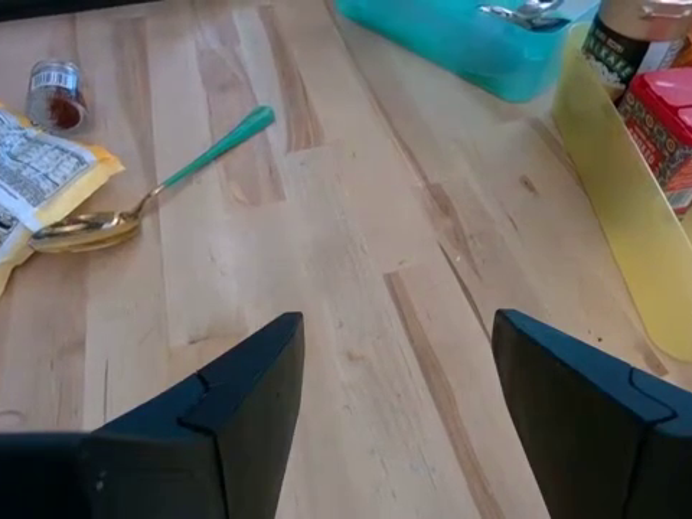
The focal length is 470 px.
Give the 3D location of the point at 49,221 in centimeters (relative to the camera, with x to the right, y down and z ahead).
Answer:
(-18.6, -2.4, 30.4)

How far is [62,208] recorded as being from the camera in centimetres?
31.1

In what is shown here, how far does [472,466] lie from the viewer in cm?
22.9

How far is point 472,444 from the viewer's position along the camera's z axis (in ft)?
0.773

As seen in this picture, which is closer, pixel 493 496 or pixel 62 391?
pixel 493 496

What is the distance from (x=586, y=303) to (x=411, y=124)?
0.195 m

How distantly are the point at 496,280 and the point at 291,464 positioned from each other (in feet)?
0.529

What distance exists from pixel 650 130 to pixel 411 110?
18.2cm

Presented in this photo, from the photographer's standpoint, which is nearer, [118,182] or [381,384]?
[381,384]

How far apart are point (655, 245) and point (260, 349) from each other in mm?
258

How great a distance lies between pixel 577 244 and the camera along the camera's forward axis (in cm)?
30.7

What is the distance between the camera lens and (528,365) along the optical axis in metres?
0.095

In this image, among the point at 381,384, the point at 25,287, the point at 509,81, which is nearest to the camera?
the point at 381,384

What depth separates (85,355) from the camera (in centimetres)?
27.3

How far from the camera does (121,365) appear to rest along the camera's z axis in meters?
0.268

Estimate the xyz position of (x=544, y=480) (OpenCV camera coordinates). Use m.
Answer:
(0.039, 0.044, 0.091)

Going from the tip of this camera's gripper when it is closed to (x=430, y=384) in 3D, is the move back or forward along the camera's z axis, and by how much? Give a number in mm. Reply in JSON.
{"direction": "forward", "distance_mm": 147}

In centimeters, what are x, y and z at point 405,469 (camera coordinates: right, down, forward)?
(3.0, 10.3, 23.0)

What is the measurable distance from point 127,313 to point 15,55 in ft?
1.101

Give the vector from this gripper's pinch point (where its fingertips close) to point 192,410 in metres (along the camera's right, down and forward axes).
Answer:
(-0.036, 0.002, -0.044)

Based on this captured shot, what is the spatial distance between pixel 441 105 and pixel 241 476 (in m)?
0.381

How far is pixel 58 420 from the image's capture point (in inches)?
9.88

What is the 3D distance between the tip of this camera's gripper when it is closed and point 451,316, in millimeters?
178

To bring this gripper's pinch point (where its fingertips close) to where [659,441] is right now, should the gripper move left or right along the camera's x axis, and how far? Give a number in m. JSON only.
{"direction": "right", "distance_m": 0.025}

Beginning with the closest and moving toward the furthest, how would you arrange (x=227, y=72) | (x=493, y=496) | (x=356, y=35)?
(x=493, y=496) → (x=227, y=72) → (x=356, y=35)

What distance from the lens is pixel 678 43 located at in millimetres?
295

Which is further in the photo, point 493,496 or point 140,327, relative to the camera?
point 140,327
